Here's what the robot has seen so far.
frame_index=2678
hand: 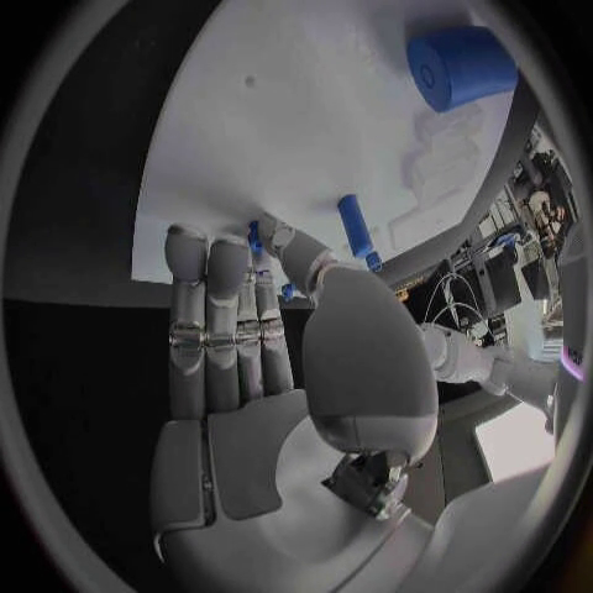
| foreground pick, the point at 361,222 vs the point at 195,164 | point at 195,164 |
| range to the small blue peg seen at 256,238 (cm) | 11.5 |
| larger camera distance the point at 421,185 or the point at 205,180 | point at 421,185 |
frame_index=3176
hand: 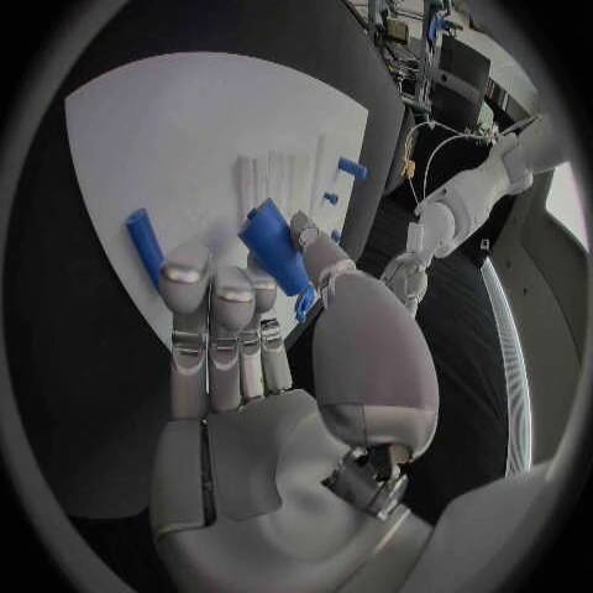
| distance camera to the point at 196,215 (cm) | 10.9 |
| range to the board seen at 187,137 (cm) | 7.5 |
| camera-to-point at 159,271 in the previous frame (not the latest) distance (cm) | 14.9 |
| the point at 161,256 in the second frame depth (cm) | 8.9 |
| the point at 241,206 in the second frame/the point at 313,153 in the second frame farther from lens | point at 313,153 in the second frame |
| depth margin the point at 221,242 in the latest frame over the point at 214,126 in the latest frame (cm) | 5.5 |
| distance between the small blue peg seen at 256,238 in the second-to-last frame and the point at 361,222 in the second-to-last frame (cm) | 7.7 |
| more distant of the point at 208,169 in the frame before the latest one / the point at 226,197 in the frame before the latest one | point at 226,197 in the frame before the latest one |
